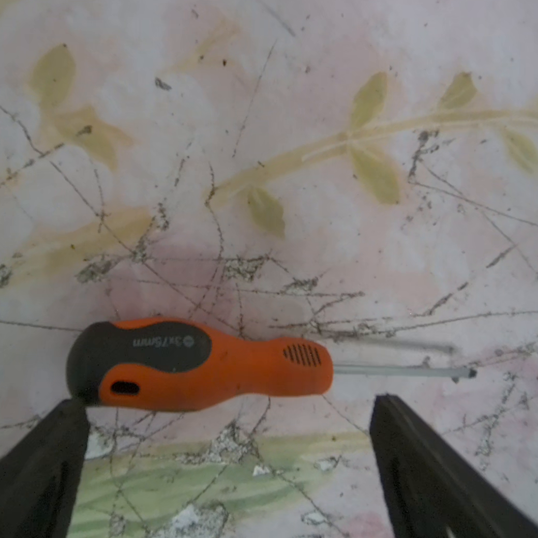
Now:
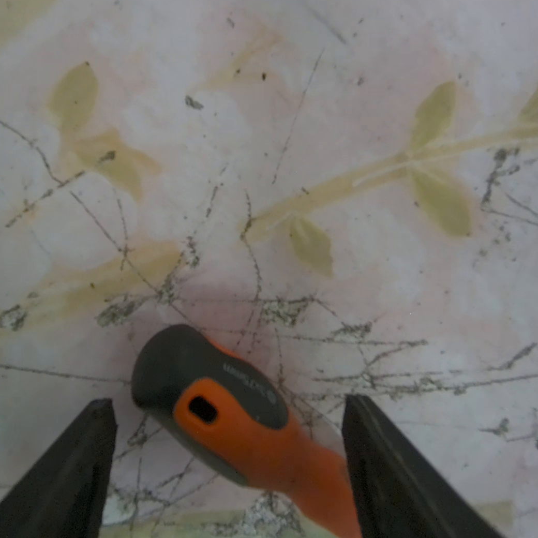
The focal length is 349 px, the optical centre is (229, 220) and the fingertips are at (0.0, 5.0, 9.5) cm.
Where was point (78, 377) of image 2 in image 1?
[60, 329]
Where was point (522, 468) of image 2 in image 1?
[440, 397]
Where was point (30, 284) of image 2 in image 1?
[14, 245]
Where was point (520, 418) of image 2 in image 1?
[439, 356]
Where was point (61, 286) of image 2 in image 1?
[43, 247]
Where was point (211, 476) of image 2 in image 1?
[180, 414]
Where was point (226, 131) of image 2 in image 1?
[191, 110]
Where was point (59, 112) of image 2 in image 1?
[38, 89]
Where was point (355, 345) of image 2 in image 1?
[304, 297]
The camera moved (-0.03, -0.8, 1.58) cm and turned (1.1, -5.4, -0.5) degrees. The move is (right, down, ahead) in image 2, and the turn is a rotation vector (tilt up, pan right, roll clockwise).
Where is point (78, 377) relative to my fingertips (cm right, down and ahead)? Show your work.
Same point in image 1: (60, 329)
Lens distortion: small
Corrected for the turn = (60, 329) rotated by (-1.1, 5.4, 0.5) degrees = (97, 331)
Parallax in y = 331 - 377 = -46 px
Pixels from centre = 331 - 220 = 111 px
Depth = (focal length * move down - pixels from centre * move ahead) / parallax = (349 * (-0.8) - 111 * 1.58) / (-46) = (-279.2 - 175.38) / (-46) = -454.58 / (-46) = 9.9 cm
Right of the camera ≈ -4.3 cm
Down from the camera ≈ 4.2 cm
Offset = (right, down, depth) - fingertips = (-4.3, 4.2, 9.9) - (0.0, 5.0, 9.5) = (-4.3, -0.8, 0.4) cm
Between the fingers? maybe
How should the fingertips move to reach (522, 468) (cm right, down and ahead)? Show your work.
Same point in image 1: (440, 397)
Lens distortion: small
Corrected for the turn = (440, 397) rotated by (-1.1, 5.4, 0.5) degrees = (489, 420)
Parallax in y = 420 - 468 = -48 px
Pixels from centre = 420 - 220 = 200 px
Depth = (focal length * move down - pixels from centre * move ahead) / parallax = (349 * (-0.8) - 200 * 1.58) / (-48) = (-279.2 - 316) / (-48) = -595.2 / (-48) = 12.4 cm
Right of the camera ≈ 10.5 cm
Down from the camera ≈ 8.3 cm
Offset = (right, down, depth) - fingertips = (10.5, 8.3, 12.4) - (0.0, 5.0, 9.5) = (10.5, 3.3, 2.9) cm
Between the fingers? no
